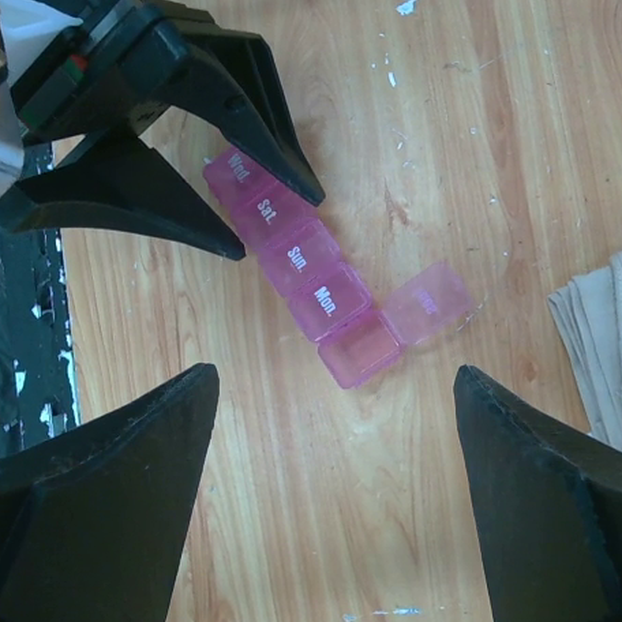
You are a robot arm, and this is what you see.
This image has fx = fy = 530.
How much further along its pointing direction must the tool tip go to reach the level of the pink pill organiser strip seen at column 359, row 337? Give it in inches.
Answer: 3.4 inches forward.
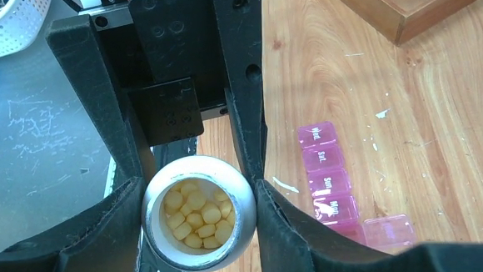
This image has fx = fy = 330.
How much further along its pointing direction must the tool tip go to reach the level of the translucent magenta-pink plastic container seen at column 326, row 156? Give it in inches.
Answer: 5.2 inches forward.
